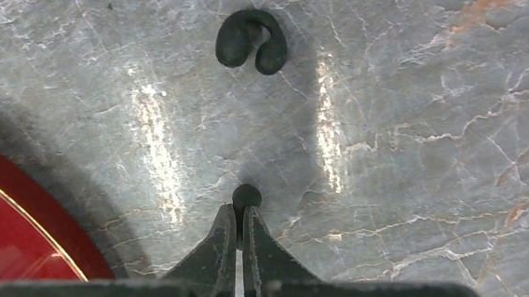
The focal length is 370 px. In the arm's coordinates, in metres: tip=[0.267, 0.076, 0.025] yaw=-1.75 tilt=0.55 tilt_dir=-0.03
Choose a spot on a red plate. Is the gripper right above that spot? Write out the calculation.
Red plate: at (10, 232)
Spot straight below the gripper: (243, 203)
Error right in the image ≈ -0.114 m
Error up in the image ≈ -0.021 m
Image right, in the arm's axes = (cos(yaw), sin(yaw)) = (cos(-1.75), sin(-1.75)) = (-0.178, -0.984)
Image up, in the arm's axes = (-sin(yaw), cos(yaw)) = (0.984, -0.178)
Move = error right × image right + error up × image up = -0.114 × (-0.178, -0.984) + (-0.021) × (0.984, -0.178) = (0.000, 0.116) m
Goal = tip + move = (0.267, 0.076) + (0.000, 0.116) = (0.267, 0.192) m
Length of the move = √(0.000² + 0.116²) = 0.116 m
Lined up (within 0.02 m)? 0.116 ≥ 0.02, so no
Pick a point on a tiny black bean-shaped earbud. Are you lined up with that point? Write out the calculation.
Tiny black bean-shaped earbud: at (234, 44)
Spot straight below the gripper: (243, 203)
Error right in the image ≈ -0.002 m
Error up in the image ≈ 0.066 m
Image right, in the arm's axes = (cos(yaw), sin(yaw)) = (cos(-1.75), sin(-1.75)) = (-0.178, -0.984)
Image up, in the arm's axes = (-sin(yaw), cos(yaw)) = (0.984, -0.178)
Move = error right × image right + error up × image up = -0.002 × (-0.178, -0.984) + 0.066 × (0.984, -0.178) = (0.065, -0.010) m
Goal = tip + move = (0.267, 0.076) + (0.065, -0.010) = (0.332, 0.066) m
Length of the move = √(0.065² + (-0.010)²) = 0.066 m
Lined up (within 0.02 m)? 0.066 ≥ 0.02, so no
